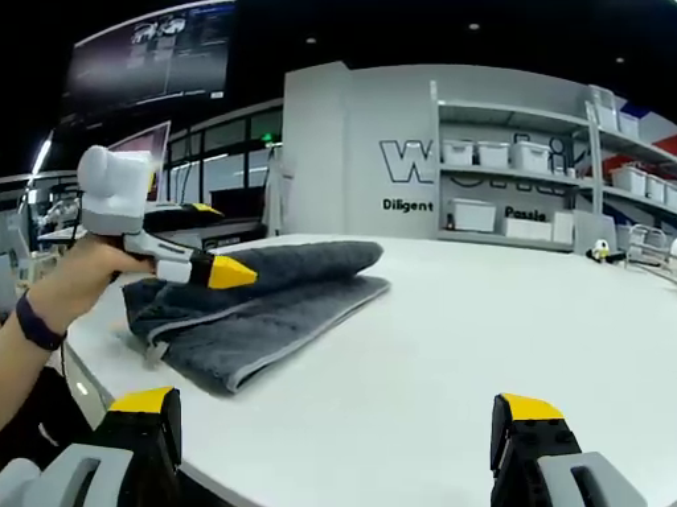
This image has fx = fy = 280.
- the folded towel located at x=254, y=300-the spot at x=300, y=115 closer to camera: The folded towel located at x=254, y=300.
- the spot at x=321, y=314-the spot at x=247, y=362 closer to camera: The spot at x=247, y=362.
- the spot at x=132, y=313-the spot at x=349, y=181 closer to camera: The spot at x=132, y=313.
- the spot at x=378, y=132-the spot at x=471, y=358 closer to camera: The spot at x=471, y=358.
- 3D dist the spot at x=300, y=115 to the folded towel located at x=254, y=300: 3.020 m.
